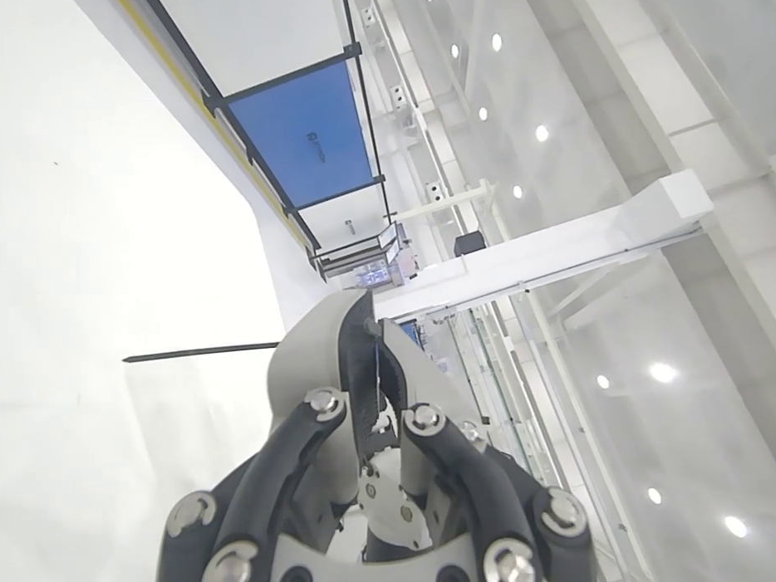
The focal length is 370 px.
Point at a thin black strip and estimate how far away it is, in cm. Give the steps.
Position in the image: (353, 49)
Edge pixels: (212, 107), (361, 47)
Size in pixels = sqrt((361 - 212)**2 + (107 - 47)**2) = 161 px
Physical size ~ 97.3 cm
Distance = focal length * physical size / size in pixels = 370 * 97.3 / 161 = 223.6 cm
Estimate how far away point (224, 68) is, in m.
2.114
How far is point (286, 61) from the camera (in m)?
2.154
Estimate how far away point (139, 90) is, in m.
0.411
